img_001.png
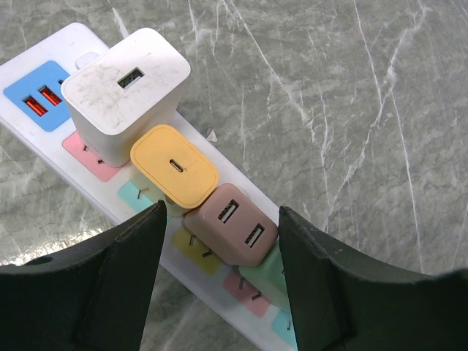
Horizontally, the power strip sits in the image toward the left.
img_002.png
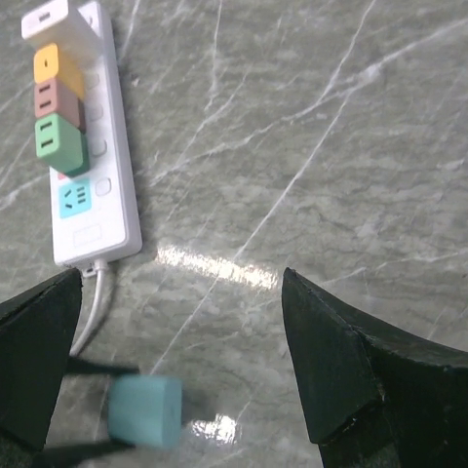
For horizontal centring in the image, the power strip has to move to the right.
